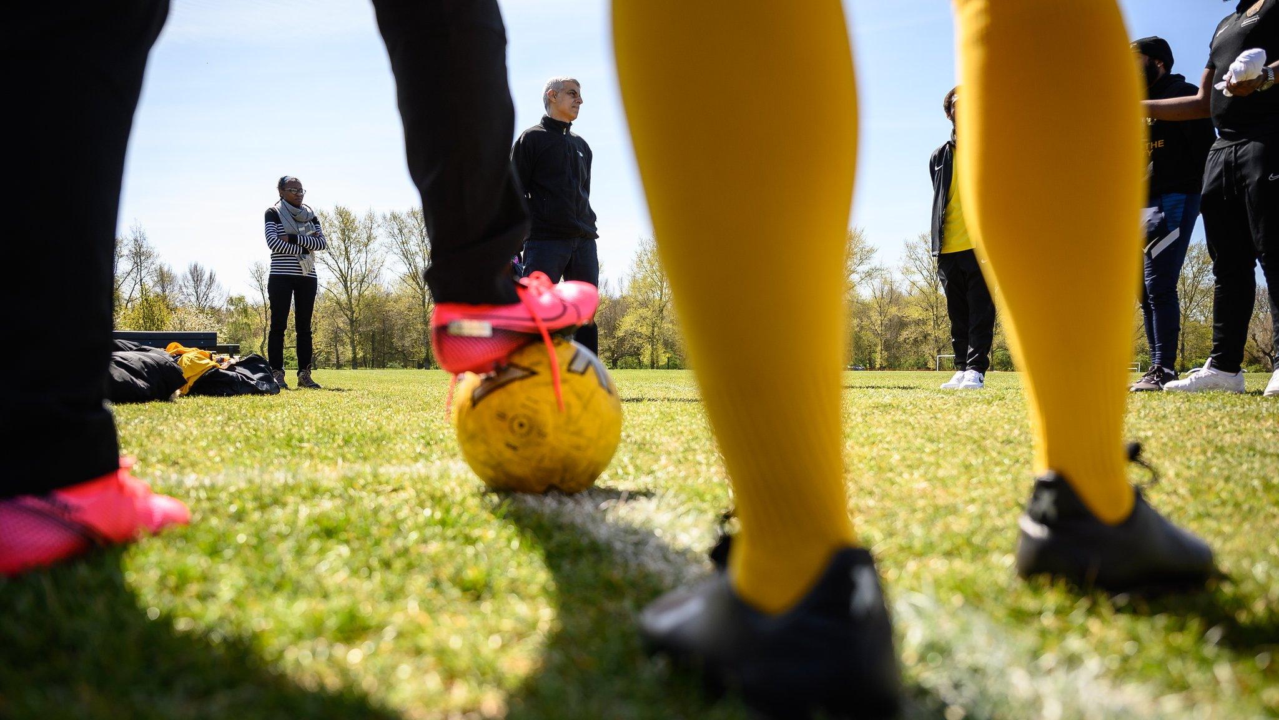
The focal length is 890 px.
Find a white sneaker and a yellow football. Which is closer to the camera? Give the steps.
White sneaker: pixel (1208, 380), depth ≈ 314.4 cm
Yellow football: pixel (536, 423), depth ≈ 131.3 cm
Depths: 131.3 < 314.4
Closer to the camera: yellow football
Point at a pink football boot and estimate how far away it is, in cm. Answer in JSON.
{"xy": [508, 323], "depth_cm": 128.3}
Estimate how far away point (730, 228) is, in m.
0.783
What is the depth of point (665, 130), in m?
0.793
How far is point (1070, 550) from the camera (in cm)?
92.3
